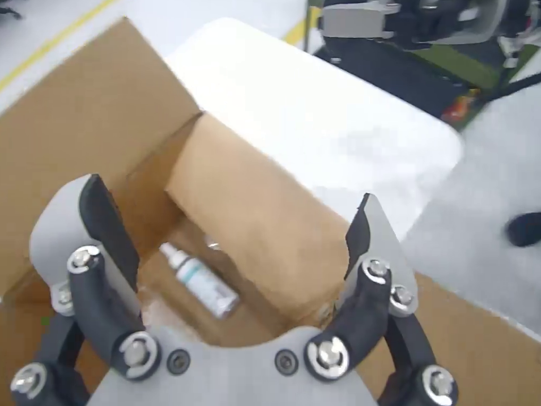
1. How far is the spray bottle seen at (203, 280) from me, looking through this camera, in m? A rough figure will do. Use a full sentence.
The camera is separated from the spray bottle seen at (203, 280) by 0.35 metres.
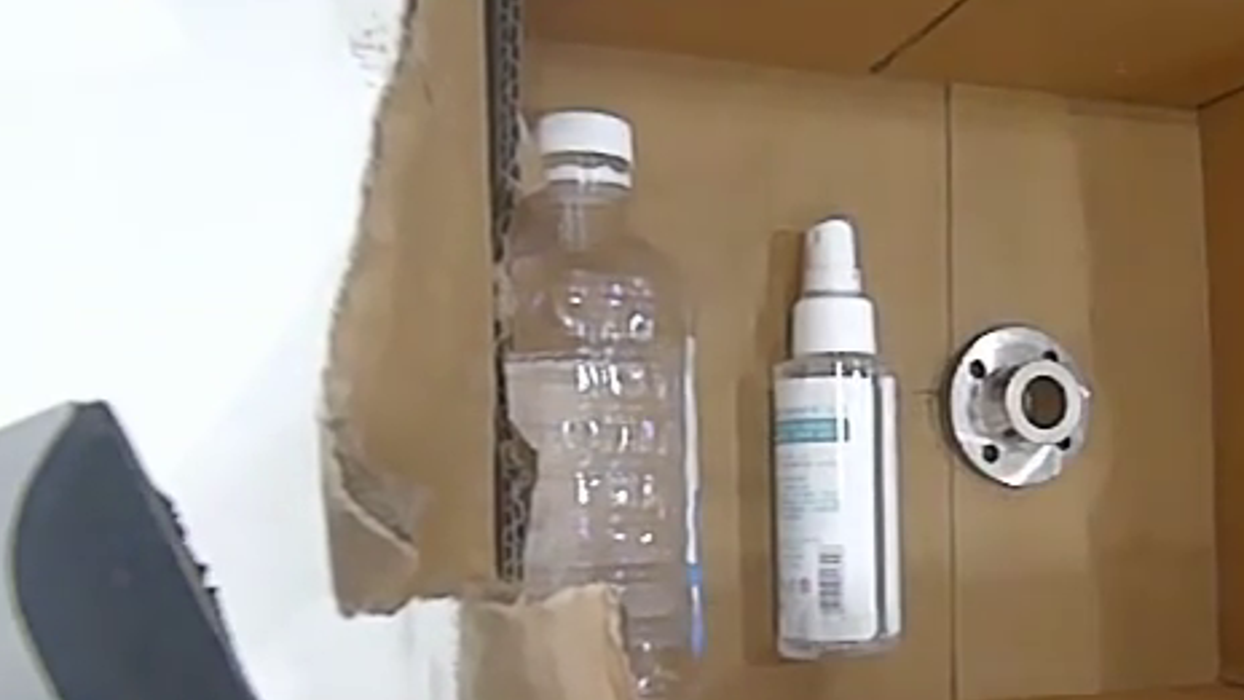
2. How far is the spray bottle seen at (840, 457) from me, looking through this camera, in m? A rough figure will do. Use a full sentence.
The camera is separated from the spray bottle seen at (840, 457) by 0.40 metres.
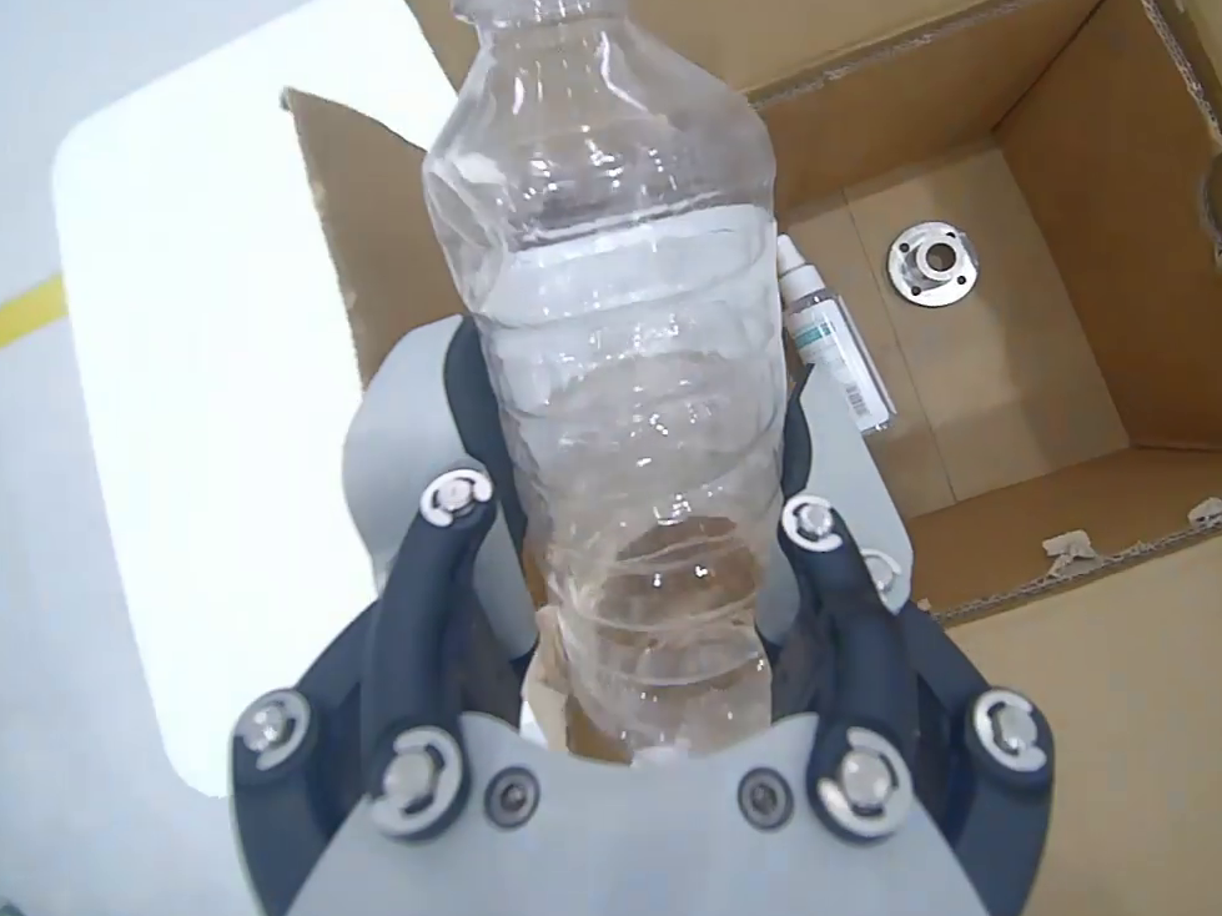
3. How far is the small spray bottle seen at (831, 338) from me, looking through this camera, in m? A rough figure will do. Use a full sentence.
The camera is separated from the small spray bottle seen at (831, 338) by 0.38 metres.
